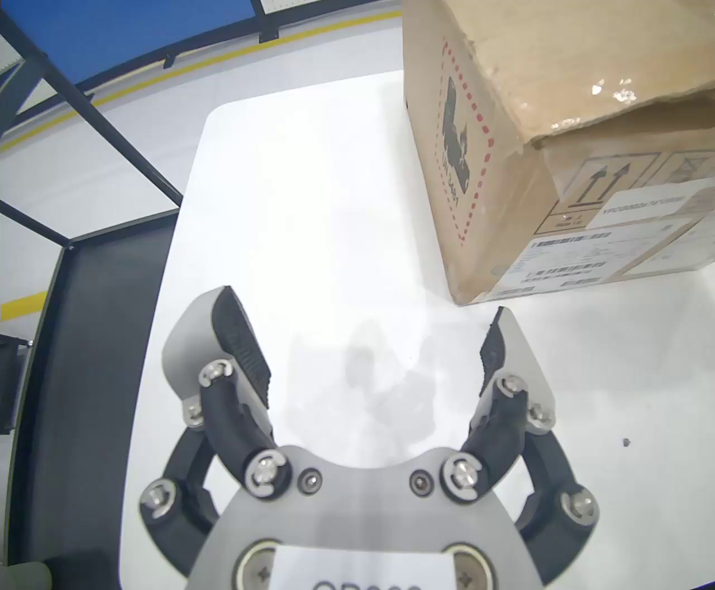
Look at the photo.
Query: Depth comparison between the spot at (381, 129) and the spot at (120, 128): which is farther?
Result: My answer is the spot at (120, 128).
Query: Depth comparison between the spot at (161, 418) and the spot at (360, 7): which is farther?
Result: My answer is the spot at (360, 7).
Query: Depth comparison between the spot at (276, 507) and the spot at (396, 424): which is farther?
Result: My answer is the spot at (396, 424).
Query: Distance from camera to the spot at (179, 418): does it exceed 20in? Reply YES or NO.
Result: NO
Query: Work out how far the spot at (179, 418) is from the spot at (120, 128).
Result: The distance is about 83.5in.
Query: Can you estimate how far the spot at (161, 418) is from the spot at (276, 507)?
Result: Looks like 10.1in.
